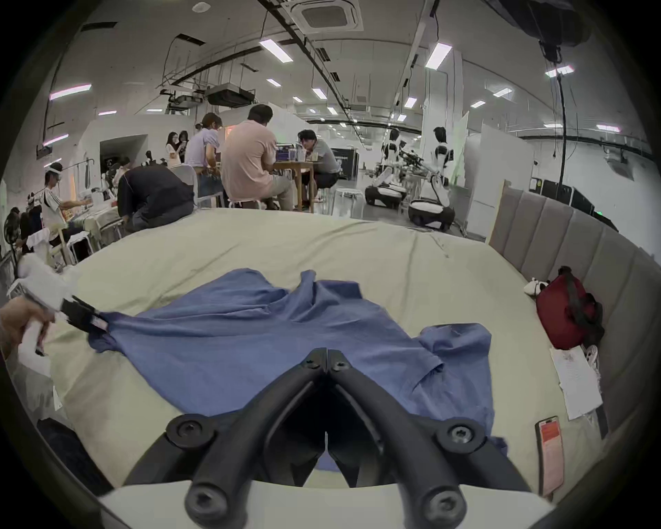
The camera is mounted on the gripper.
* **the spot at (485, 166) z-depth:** 199.3 centimetres
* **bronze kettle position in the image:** bronze kettle not found
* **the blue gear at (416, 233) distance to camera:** not in the image
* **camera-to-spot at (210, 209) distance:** 105.4 centimetres
